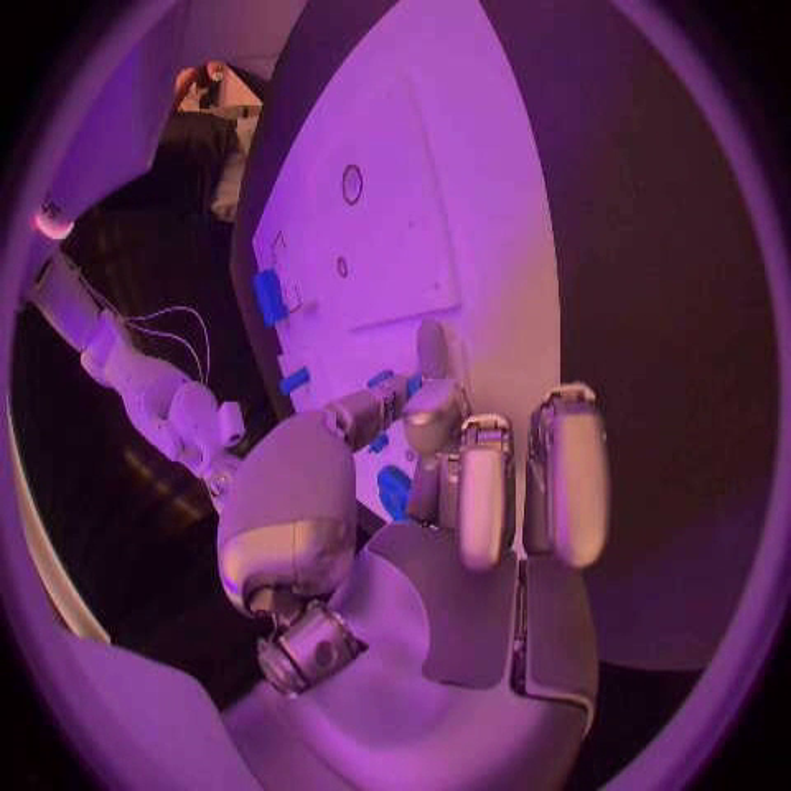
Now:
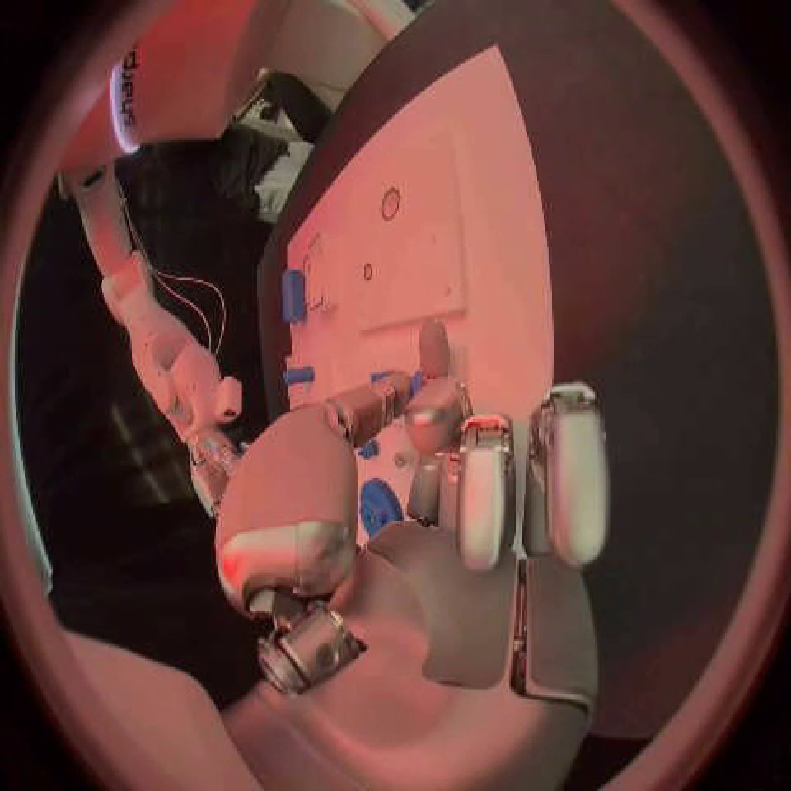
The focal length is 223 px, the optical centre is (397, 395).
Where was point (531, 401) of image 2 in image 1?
[540, 393]
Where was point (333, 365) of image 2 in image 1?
[327, 364]
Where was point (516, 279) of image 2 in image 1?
[515, 262]
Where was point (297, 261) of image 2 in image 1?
[265, 261]
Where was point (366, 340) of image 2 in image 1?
[356, 338]
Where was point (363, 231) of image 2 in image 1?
[327, 221]
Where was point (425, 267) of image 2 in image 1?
[407, 258]
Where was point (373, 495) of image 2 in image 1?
[388, 481]
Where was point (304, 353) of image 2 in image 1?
[295, 353]
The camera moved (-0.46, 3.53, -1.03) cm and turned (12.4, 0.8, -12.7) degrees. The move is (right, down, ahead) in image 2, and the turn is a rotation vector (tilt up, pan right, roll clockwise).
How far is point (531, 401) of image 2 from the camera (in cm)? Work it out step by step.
Same point in image 1: (540, 393)
Lens distortion: too large to triangulate
Depth by eye ≈ 11.2 cm
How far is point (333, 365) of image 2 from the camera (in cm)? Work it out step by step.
Same point in image 1: (327, 364)
Lens distortion: small
Without the rotation = (327, 364) rotated by (-12.4, -0.8, 12.7) degrees = (328, 397)
Disparity in y = 397 − 365 = 32 px
Pixels from centre = 397 − 395 = 2 px
Depth = (focal length × move down − pixels from centre × move ahead) ÷ disparity = (223 × 3.53 − 2 × (-1.03)) ÷ 32 = (787.19 − (-2.06)) ÷ 32 = 789.25 ÷ 32 = 24.7 cm
